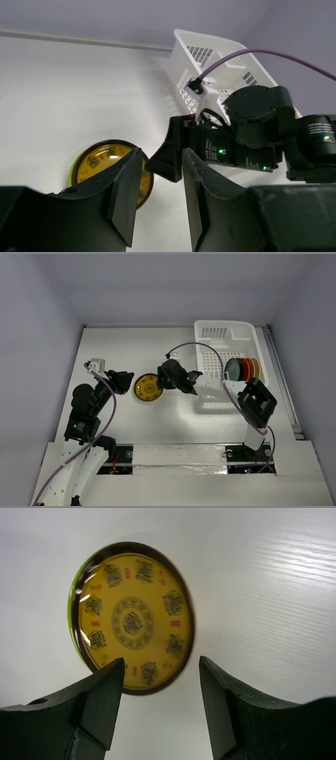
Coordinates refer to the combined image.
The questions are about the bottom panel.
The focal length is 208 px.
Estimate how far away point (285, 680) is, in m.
0.193
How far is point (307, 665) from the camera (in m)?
0.185
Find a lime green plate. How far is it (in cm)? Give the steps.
Location: (73, 620)
Edge pixels: (117, 542), (144, 694)
Span in the image = sqrt((144 - 117)**2 + (694 - 542)**2) = 154 px
True span ~ 15.0 cm
Depth = focal length * true span / span in the image = 208 * 15.0 / 154 = 20.3 cm
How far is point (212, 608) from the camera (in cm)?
20.7
